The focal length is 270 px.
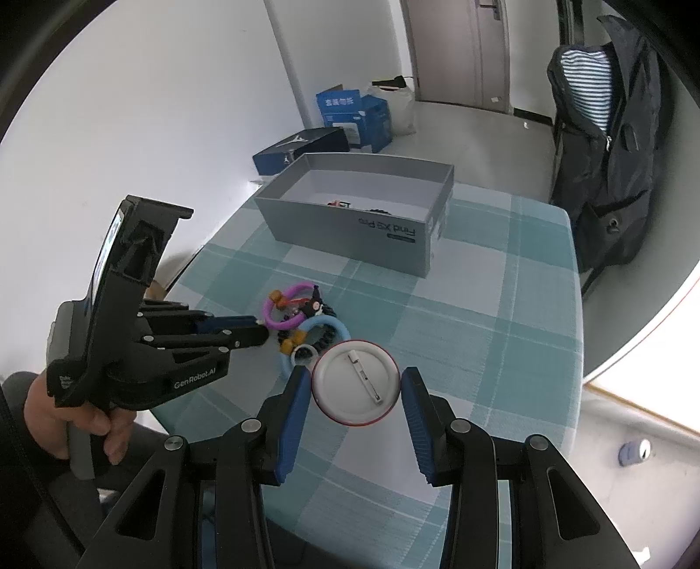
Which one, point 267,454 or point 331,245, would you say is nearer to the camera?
point 267,454

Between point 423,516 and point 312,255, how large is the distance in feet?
0.822

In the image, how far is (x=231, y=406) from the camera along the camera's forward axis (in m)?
0.195

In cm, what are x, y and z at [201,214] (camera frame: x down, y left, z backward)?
(-35.4, 62.0, -90.0)

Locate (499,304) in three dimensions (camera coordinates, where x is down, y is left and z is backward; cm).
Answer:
(0.1, -11.7, -20.0)

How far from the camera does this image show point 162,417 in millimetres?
195

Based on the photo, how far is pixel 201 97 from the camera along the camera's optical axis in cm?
66.1

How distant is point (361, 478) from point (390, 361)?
0.301 feet

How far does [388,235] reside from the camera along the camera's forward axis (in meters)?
0.208

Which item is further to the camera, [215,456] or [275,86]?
[275,86]

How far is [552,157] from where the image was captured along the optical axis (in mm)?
1086

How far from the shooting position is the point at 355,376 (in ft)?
0.396

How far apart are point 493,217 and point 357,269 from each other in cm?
16.1

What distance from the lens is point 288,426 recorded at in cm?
8.0

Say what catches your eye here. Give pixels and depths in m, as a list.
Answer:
- badge [355,388]: 0.119 m

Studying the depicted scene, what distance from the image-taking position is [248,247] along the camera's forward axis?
0.304 meters

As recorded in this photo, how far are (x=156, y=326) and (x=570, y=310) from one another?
33.5 centimetres

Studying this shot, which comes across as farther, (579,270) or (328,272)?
(579,270)
